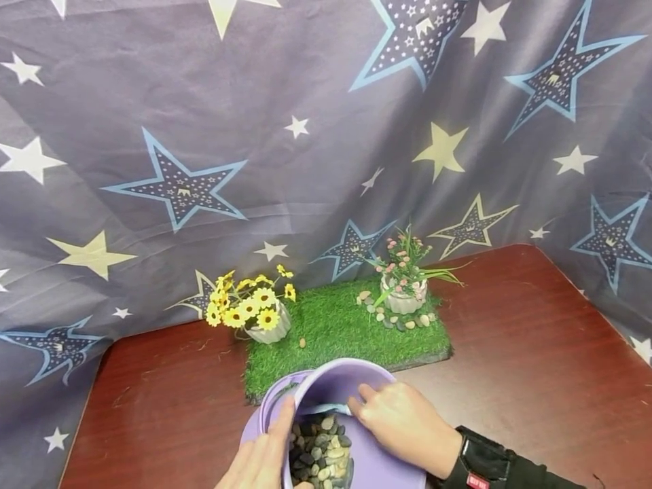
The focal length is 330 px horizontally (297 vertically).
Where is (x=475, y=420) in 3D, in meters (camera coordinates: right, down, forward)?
(0.238, 0.312, 0.518)

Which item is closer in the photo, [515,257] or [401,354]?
[401,354]

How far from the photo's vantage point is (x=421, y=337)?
0.626 metres

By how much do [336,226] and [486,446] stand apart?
0.397 meters

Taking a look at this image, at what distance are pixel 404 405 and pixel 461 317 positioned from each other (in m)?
0.328

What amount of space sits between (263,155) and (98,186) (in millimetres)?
226

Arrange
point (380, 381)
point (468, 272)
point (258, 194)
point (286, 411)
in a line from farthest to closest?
1. point (468, 272)
2. point (258, 194)
3. point (380, 381)
4. point (286, 411)

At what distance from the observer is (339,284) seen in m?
0.734

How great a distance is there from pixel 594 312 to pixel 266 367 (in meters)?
0.632

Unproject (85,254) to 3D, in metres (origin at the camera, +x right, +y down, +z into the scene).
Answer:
(-0.372, 0.017, 0.533)

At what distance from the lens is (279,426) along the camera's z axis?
12.80 inches

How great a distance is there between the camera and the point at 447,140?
515 mm

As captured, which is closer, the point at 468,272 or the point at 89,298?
the point at 89,298

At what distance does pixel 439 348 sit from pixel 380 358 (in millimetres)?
111

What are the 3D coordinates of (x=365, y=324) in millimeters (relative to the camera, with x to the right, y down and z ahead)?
(80, 177, 658)

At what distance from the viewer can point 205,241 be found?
0.598m

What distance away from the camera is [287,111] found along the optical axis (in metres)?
0.426

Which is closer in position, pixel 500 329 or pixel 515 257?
pixel 500 329

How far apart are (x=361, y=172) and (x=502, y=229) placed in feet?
1.352

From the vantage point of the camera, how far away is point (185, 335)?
74.2 centimetres

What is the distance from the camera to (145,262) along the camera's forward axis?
0.583 m

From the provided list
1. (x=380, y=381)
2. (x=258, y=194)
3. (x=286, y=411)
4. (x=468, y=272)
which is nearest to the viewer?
(x=286, y=411)

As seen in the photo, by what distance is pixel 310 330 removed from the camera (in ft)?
2.203
